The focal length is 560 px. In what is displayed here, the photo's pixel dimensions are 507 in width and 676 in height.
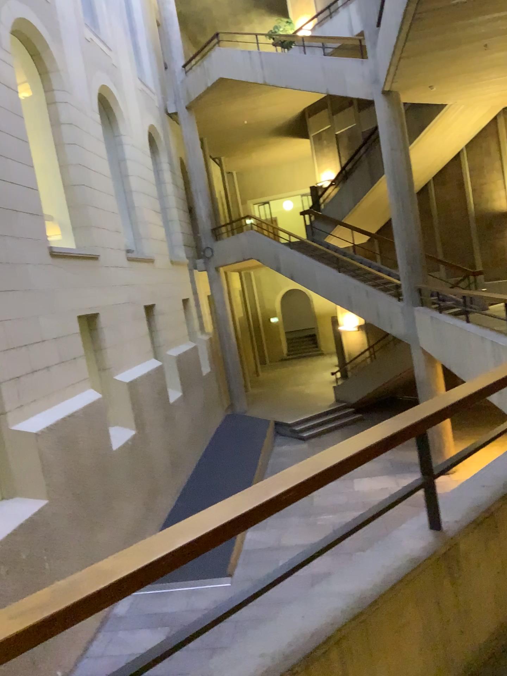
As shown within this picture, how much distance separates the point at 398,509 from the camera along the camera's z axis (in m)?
2.03

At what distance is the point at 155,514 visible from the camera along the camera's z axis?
1.42 meters

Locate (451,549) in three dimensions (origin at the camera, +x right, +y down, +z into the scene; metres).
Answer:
(0.71, 0.78, 1.99)

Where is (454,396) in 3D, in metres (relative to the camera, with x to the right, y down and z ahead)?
(0.76, 0.25, 2.12)

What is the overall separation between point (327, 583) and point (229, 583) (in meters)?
0.48

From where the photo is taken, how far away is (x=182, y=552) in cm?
130

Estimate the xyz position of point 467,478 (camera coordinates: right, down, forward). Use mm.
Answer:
(915, 627, 2389)

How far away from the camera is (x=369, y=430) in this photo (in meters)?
1.84

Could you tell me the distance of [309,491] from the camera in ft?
5.25

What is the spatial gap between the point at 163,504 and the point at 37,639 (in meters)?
0.45

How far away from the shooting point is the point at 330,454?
5.56ft

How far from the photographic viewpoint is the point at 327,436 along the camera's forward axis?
190cm

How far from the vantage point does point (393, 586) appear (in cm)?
179

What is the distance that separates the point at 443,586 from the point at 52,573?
4.48 feet

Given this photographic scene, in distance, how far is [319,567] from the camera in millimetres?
1851

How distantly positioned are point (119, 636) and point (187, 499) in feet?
1.17
